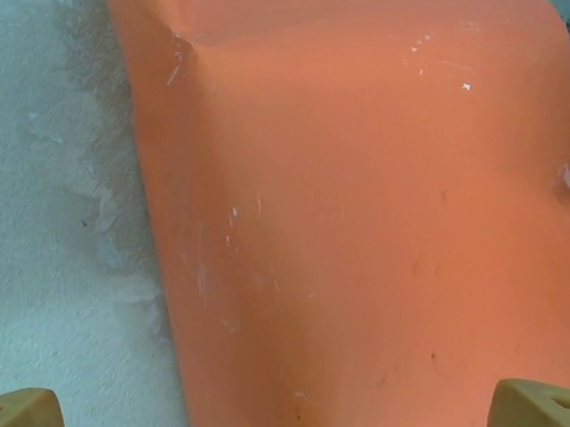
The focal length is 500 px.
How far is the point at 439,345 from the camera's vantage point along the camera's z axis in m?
0.135

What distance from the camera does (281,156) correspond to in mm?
124

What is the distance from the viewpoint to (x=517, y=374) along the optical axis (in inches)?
5.77

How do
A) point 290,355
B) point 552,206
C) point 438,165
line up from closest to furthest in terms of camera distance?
1. point 290,355
2. point 438,165
3. point 552,206

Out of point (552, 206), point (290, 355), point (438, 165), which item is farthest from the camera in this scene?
point (552, 206)

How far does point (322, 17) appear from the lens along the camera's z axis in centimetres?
14.2

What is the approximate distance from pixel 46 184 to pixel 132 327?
0.056 meters

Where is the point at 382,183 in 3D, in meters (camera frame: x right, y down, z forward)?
(0.026, -0.008, 0.135)

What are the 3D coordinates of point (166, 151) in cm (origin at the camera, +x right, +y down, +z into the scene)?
(-3.2, -1.7, 13.3)

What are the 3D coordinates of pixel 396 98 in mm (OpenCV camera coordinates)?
(31, -32, 142)

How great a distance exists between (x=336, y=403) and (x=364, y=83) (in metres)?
0.084

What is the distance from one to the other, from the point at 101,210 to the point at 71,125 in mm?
31

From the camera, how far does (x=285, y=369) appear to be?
0.116 meters

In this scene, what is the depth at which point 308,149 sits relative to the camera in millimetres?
128

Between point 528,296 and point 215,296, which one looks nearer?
point 215,296

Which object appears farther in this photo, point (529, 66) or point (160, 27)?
point (529, 66)

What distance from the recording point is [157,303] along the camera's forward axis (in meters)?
0.173

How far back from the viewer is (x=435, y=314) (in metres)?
0.136

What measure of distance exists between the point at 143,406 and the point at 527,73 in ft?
0.560

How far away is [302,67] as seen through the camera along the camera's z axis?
0.131 meters

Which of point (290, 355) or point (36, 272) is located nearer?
point (290, 355)

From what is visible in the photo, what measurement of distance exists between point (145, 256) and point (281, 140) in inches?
3.01

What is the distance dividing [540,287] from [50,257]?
0.157m
